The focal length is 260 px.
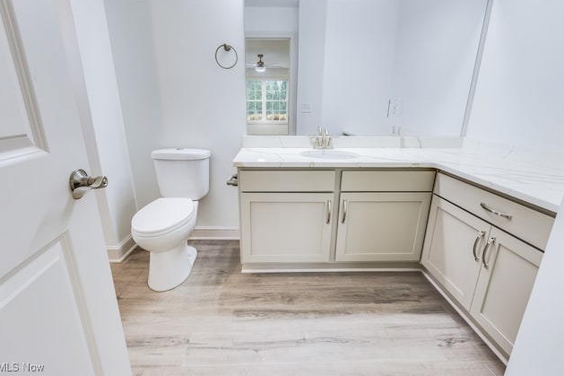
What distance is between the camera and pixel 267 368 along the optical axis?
1.22 m

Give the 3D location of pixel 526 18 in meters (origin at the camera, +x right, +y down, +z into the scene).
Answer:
(1.41, -0.98, 1.53)

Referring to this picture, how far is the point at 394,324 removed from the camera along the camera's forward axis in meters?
1.47

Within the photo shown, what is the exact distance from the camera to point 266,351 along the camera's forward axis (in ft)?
4.27

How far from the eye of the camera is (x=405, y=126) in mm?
2069

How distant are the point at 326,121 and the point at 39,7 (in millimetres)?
1750

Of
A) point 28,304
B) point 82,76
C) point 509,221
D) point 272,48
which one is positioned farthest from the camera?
point 272,48

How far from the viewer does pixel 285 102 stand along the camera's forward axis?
6.49 ft

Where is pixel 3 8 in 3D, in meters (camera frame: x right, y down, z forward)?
(-0.44, -0.28, 0.42)

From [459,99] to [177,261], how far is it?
7.52 ft

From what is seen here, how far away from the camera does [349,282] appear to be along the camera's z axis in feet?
5.96

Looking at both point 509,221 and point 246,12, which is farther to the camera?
point 246,12

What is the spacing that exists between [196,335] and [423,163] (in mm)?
1603

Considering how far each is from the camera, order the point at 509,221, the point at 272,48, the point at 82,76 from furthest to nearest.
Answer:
the point at 272,48 > the point at 82,76 > the point at 509,221

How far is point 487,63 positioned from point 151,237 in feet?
7.91

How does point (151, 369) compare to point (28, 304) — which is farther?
point (151, 369)

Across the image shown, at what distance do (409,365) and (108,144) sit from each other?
7.26 feet

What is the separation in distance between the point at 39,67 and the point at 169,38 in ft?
5.42

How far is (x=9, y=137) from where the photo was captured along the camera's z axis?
0.43m

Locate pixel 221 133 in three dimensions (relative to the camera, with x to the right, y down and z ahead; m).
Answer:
(-0.48, -0.43, 2.06)

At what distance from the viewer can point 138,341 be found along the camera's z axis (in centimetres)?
134

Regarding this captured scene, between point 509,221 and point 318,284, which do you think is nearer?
point 509,221

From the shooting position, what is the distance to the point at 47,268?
0.51 meters
